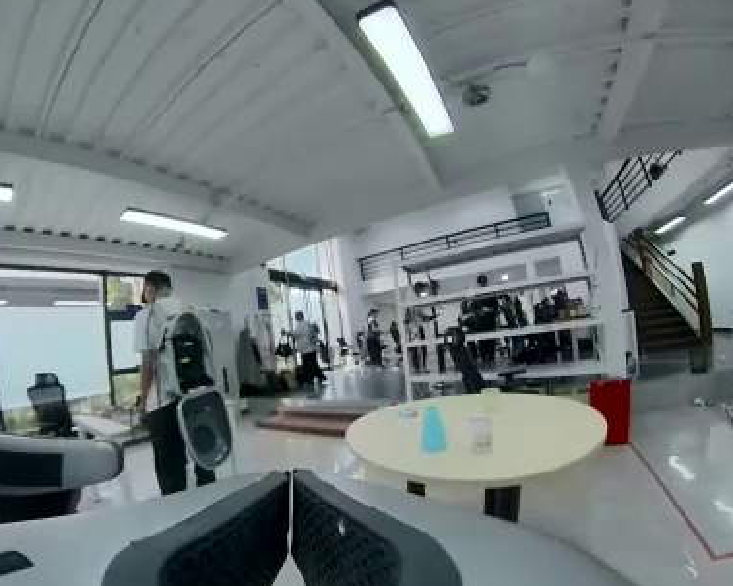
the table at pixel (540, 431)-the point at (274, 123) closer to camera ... The table at pixel (540, 431)
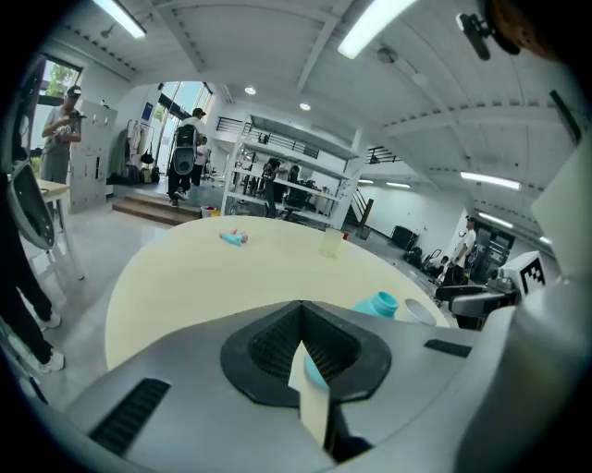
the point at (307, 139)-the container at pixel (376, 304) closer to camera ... The container at pixel (376, 304)
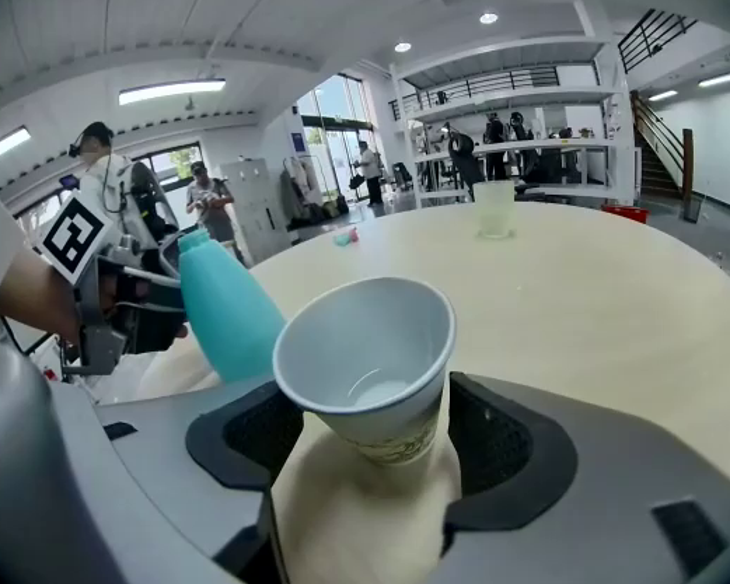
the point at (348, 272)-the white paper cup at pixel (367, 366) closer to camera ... The white paper cup at pixel (367, 366)
